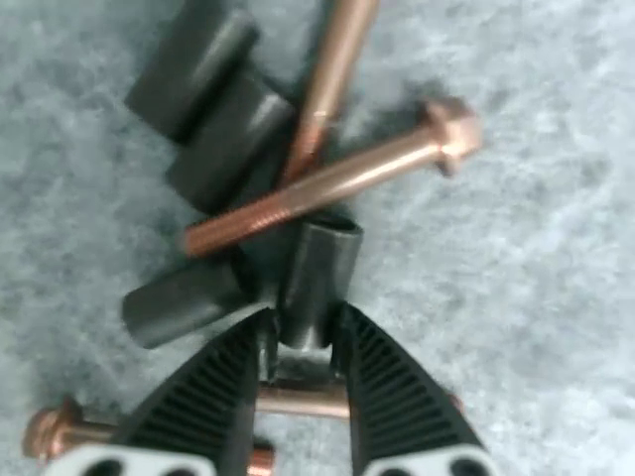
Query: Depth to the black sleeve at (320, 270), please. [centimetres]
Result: That's 10.7 cm.
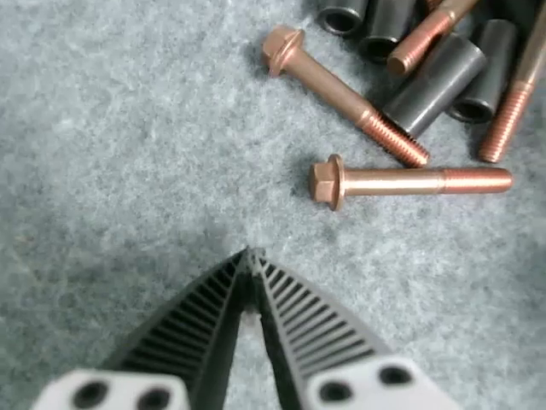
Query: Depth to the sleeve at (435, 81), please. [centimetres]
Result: That's 14.5 cm.
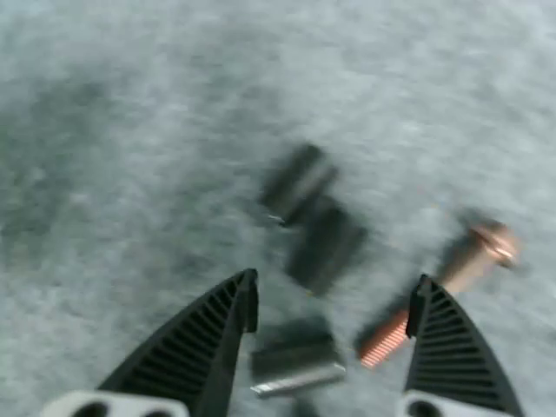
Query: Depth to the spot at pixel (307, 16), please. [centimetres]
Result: That's 19.1 cm.
